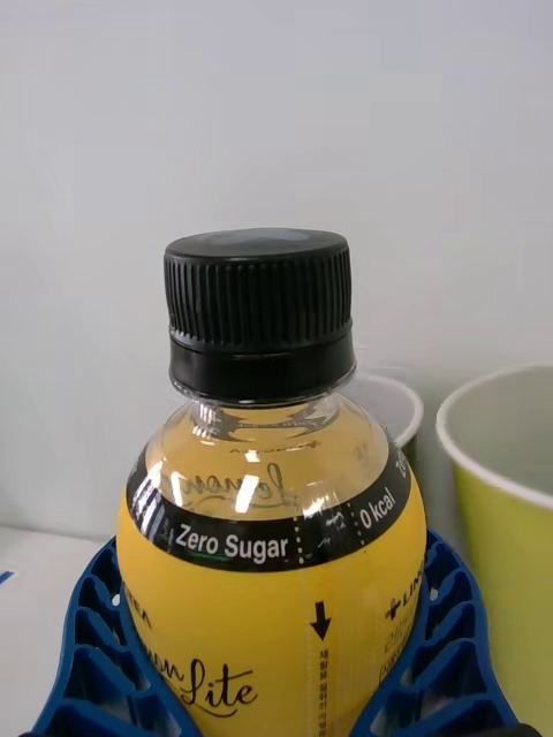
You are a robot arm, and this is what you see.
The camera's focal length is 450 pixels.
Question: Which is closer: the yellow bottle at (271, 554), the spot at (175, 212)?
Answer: the yellow bottle at (271, 554)

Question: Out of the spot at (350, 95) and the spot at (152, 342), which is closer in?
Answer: the spot at (350, 95)

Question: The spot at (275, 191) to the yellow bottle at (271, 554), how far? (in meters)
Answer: 0.340 m

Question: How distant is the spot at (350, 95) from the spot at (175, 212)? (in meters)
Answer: 0.175 m

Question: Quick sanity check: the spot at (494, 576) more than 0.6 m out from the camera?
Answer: nope

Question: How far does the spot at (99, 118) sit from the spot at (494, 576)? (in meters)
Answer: 0.464 m

